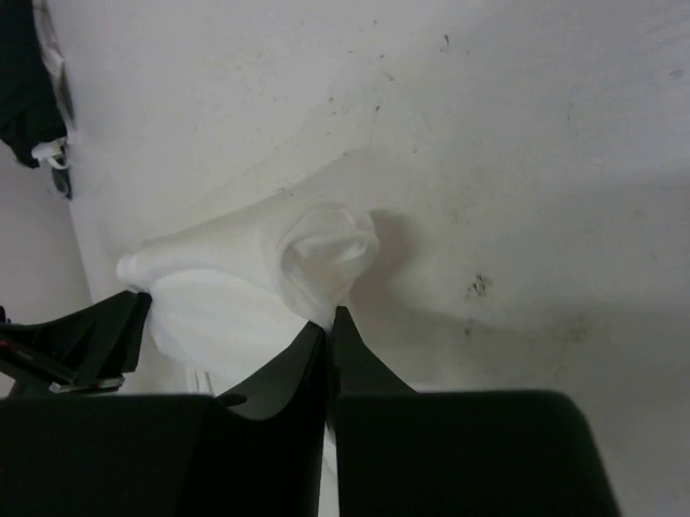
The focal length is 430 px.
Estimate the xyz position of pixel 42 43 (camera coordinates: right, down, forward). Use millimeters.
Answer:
(-366, -263, 504)

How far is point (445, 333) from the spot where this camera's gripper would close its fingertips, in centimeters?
4.2

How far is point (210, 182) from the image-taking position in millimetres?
274

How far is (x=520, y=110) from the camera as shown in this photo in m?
0.119

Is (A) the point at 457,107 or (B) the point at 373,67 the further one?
(B) the point at 373,67

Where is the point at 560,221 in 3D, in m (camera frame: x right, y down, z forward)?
(0.059, -0.011, 0.117)

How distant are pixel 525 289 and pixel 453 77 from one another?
0.070 metres

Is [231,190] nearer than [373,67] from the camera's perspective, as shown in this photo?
No

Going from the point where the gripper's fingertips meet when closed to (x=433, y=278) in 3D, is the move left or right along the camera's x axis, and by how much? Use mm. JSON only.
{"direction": "right", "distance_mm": 37}

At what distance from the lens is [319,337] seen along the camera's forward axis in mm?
113

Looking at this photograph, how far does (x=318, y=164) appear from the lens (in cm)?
19.0

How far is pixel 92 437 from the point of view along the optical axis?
0.032m

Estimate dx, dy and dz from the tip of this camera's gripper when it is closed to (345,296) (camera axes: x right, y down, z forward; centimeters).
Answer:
(0.4, -0.5, 3.2)

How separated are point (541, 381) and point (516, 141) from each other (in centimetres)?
7.4

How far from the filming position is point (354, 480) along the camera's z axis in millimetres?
30

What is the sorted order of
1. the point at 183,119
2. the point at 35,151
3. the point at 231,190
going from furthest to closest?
the point at 35,151 > the point at 183,119 > the point at 231,190

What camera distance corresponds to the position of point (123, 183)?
423 millimetres

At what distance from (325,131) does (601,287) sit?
12.2cm

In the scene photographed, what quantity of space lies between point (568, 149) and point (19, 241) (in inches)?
32.93

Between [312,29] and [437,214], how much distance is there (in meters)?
0.097

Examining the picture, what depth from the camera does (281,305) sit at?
228 millimetres

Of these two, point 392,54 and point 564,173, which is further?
point 392,54

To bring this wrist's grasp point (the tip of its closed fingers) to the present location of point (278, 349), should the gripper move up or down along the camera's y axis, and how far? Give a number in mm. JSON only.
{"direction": "down", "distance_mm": 31}

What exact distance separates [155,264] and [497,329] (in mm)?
279

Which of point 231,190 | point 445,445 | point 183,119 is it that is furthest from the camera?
point 183,119

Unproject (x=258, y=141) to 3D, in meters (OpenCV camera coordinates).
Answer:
(-0.047, -0.064, 0.223)

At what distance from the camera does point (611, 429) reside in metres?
0.118
